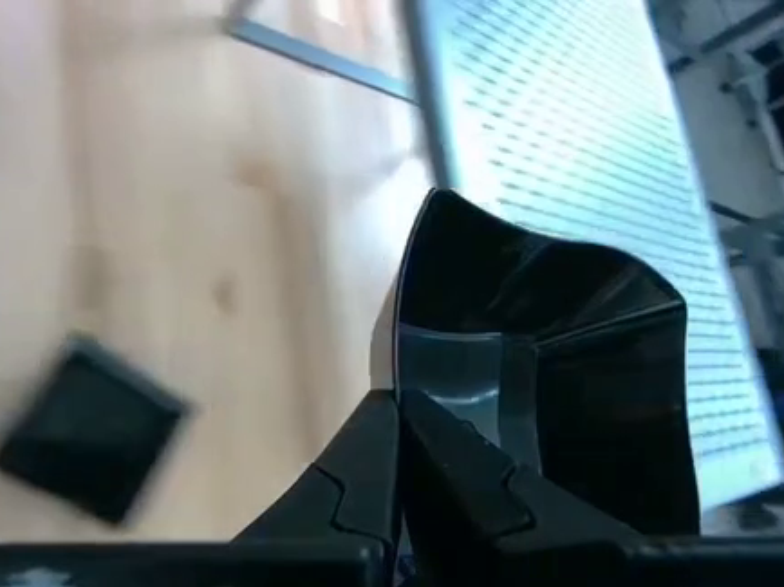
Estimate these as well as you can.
the small square black plate width: 5.5cm
sensor-to-small square black plate distance: 24.4cm
